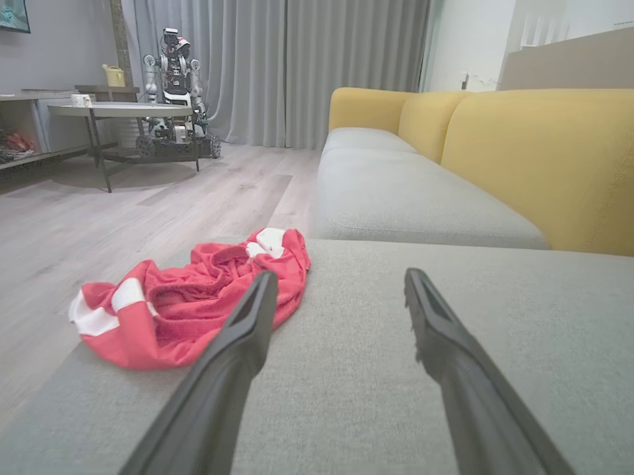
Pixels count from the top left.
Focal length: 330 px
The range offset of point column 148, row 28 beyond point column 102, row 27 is 67 cm.
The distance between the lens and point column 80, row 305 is 34 cm.
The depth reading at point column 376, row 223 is 73 cm.
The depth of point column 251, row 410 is 26 cm.
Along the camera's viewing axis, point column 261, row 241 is 46 cm out.
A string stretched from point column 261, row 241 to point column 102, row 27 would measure 358 cm.
